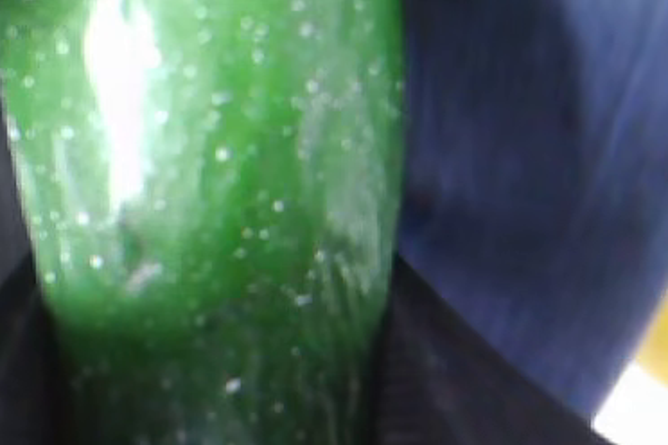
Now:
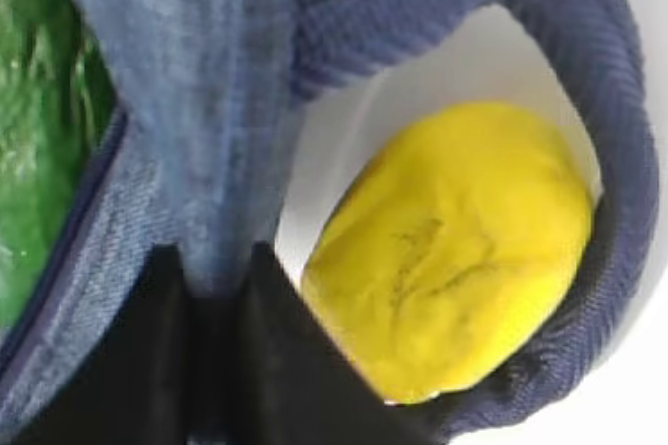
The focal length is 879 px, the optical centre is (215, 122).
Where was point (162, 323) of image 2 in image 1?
on the gripper
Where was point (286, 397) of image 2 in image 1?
on the gripper
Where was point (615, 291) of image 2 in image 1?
out of view
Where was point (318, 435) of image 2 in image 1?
on the gripper
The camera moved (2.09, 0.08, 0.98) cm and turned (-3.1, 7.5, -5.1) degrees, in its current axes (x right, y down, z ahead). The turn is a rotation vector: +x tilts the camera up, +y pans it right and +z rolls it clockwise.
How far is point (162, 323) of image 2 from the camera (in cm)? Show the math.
Match in image 1: it moves with the camera, so can't triangulate
Estimated depth ≈ 9.4 cm
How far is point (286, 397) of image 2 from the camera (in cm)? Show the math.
Match in image 1: it moves with the camera, so can't triangulate
Estimated depth ≈ 8.1 cm
